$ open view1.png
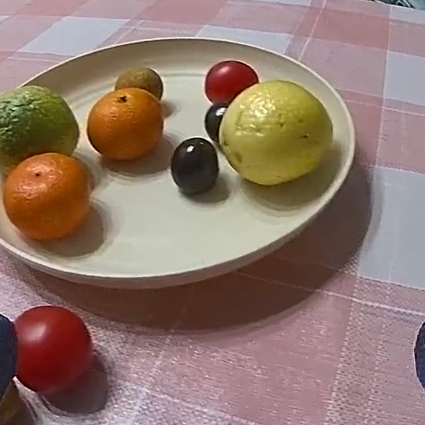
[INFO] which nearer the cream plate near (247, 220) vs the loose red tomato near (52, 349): The loose red tomato.
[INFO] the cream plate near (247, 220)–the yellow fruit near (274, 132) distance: 4.1 cm.
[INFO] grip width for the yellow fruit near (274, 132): 4.9 cm.
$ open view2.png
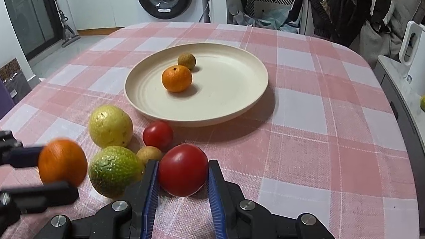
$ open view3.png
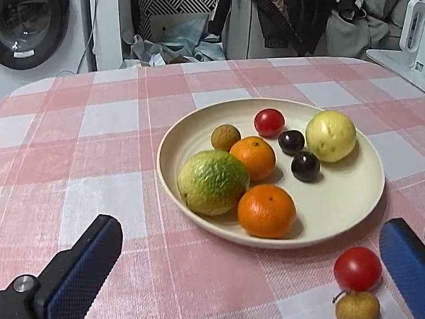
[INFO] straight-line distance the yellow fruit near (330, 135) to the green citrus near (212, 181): 11.8 cm.
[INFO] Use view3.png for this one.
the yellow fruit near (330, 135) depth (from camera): 26.5 cm.
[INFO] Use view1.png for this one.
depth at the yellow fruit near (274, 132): 20.1 cm.
